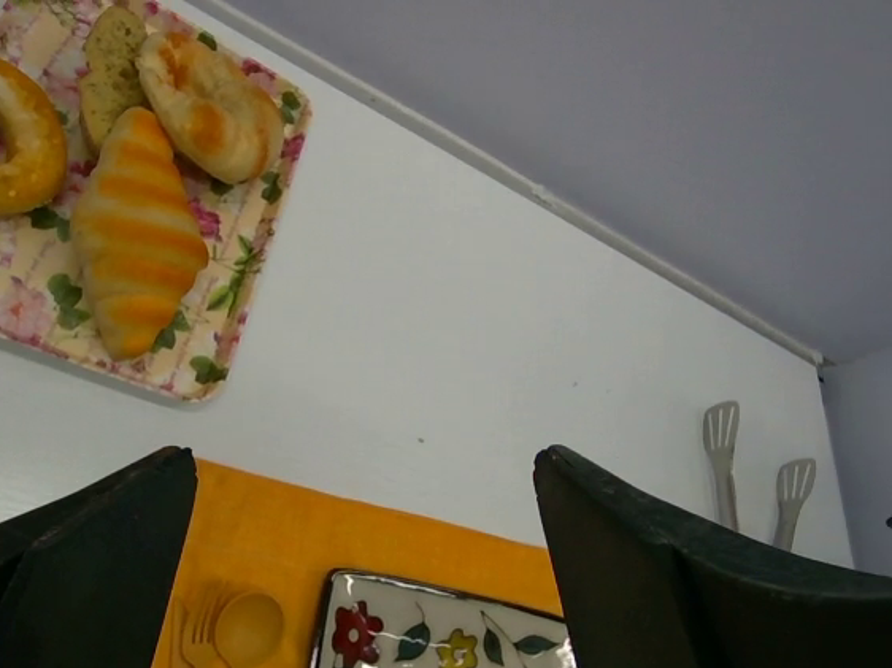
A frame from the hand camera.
Q1. Pulling the floral tray near (0,276) toward the side edge of the photo it's farthest from: right or left?
A) right
B) left
A1. A)

Q2. Scanning this image right to left, as in Arabic, would you reach the floral tray near (0,276) after or before the centre?
A) before
B) after
A2. B)

